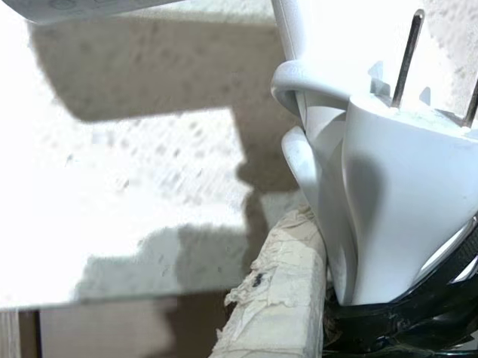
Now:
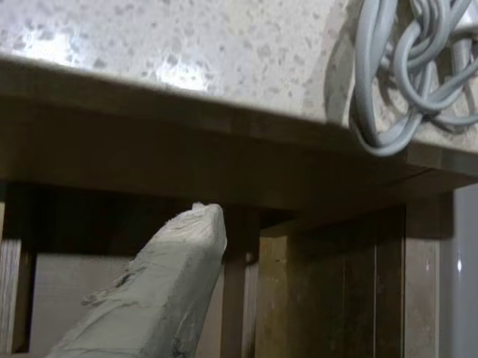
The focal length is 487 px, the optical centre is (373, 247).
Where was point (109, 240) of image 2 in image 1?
hidden
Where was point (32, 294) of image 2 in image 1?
[40, 340]
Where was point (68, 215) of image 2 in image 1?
hidden
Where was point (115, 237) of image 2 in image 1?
hidden
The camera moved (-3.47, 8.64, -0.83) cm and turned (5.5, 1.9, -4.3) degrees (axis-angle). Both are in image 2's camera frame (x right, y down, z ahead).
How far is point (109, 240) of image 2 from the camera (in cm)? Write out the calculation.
In image 1: hidden, so can't triangulate
Depth ≈ 65.1 cm
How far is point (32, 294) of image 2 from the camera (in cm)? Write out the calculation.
In image 1: (40, 340)
Lens distortion: too large to triangulate
Depth ≈ 60.3 cm
